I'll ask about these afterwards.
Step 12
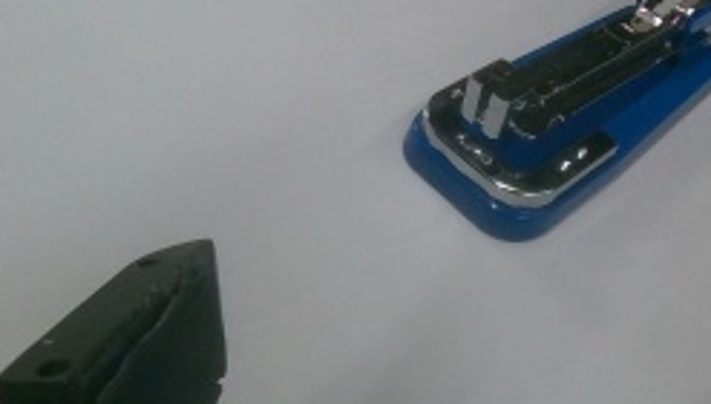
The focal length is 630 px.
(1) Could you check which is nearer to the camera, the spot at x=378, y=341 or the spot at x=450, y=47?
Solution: The spot at x=378, y=341.
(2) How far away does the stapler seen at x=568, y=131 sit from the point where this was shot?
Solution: 7.7 in.
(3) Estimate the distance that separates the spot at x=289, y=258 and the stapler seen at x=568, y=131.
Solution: 3.8 in.
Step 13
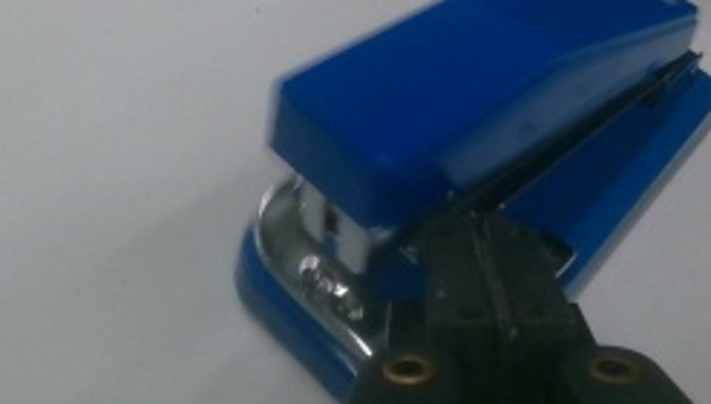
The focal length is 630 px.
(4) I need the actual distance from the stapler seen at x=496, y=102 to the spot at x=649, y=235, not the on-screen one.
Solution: 3.2 in.
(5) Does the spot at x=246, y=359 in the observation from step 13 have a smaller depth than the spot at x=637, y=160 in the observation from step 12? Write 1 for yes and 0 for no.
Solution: 1
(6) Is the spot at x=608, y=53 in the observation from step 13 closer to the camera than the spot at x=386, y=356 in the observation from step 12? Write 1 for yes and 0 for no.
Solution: 1
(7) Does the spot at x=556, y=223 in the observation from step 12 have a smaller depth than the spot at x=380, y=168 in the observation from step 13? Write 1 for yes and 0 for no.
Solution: 0
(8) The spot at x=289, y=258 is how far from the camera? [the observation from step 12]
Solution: 7.3 in.
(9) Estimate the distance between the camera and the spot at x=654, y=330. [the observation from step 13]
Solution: 5.1 in.
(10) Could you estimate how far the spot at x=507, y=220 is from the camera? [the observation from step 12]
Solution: 7.3 in.
